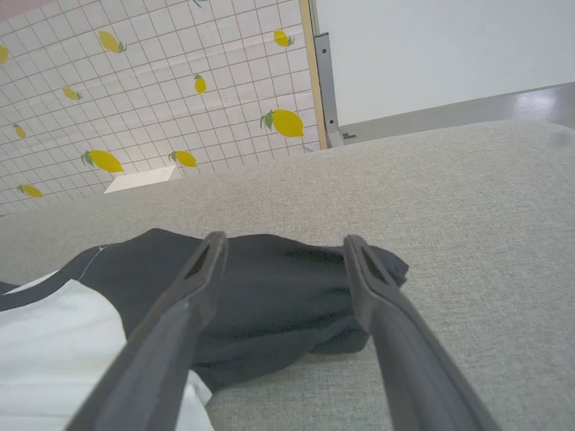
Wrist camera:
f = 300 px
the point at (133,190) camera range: 39 centimeters
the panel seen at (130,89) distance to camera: 78 centimeters
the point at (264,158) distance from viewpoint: 93 centimeters
